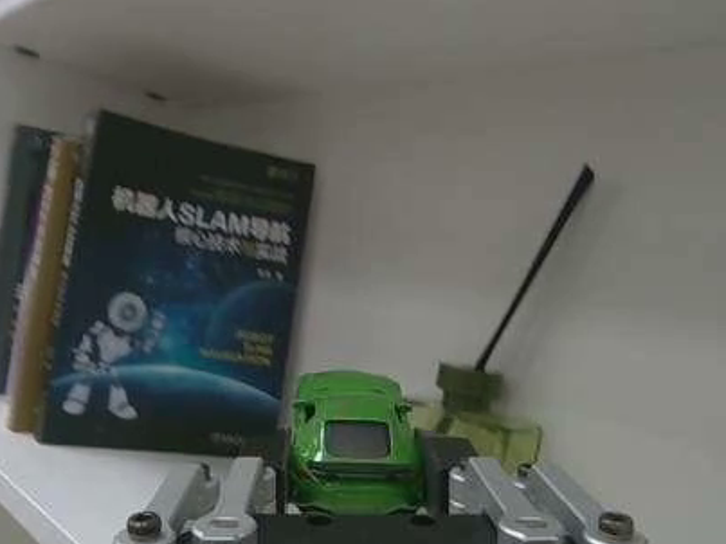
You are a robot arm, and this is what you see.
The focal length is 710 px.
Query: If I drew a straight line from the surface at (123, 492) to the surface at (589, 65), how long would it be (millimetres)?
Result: Somewhere around 401 millimetres.
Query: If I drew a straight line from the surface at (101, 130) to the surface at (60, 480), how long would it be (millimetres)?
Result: Somewhere around 261 millimetres.
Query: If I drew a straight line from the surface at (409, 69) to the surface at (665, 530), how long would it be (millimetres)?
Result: Somewhere around 348 millimetres.
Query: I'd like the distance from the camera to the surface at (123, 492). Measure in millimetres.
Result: Looks like 437 millimetres.
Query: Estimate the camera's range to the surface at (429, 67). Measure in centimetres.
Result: The depth is 51.6 centimetres.
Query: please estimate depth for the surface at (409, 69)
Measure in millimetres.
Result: I'd estimate 528 millimetres.
